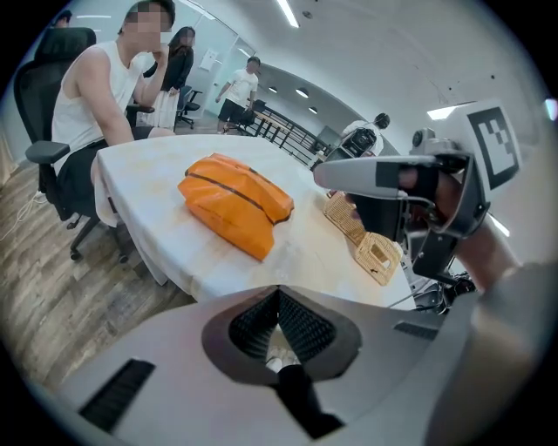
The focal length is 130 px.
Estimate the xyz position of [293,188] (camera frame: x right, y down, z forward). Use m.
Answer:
(0.048, -0.113, 0.424)

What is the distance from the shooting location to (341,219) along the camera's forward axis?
0.403 metres

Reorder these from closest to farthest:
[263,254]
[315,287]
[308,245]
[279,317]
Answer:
[279,317], [263,254], [315,287], [308,245]

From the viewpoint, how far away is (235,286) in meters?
0.140

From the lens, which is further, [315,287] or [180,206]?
[315,287]

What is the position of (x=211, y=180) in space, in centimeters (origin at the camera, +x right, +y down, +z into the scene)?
(-8.2, -5.1, 14.6)

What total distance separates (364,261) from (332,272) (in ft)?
0.543

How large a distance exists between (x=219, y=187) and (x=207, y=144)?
29.3 centimetres

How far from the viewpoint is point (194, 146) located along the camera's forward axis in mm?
282

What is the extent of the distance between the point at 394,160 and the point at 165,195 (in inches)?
10.42

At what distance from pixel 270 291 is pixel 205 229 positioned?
12.3cm

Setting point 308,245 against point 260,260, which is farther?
point 308,245

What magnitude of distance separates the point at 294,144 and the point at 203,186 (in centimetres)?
411.1

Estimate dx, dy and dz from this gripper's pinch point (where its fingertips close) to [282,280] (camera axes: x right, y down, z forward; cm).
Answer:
(-0.2, 2.9, 7.0)

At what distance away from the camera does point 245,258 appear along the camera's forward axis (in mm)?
172

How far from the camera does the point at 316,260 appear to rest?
24.9 centimetres

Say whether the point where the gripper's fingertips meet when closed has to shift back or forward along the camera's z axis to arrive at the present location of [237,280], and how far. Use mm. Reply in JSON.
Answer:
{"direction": "forward", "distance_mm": 35}

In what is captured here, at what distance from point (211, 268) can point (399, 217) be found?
22.1 centimetres

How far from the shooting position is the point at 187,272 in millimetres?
122

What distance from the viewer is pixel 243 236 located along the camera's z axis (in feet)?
0.515

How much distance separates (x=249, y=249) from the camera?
16.8cm

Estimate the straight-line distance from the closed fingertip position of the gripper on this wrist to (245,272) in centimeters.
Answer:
7.0

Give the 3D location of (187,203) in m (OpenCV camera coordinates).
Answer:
(-0.115, -0.025, 0.146)

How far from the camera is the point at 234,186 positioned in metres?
0.148

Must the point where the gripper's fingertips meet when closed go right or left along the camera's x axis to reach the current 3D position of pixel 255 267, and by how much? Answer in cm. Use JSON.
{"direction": "left", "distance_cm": 4.0}

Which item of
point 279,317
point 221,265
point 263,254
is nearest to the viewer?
point 279,317

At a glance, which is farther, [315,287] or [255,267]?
[315,287]
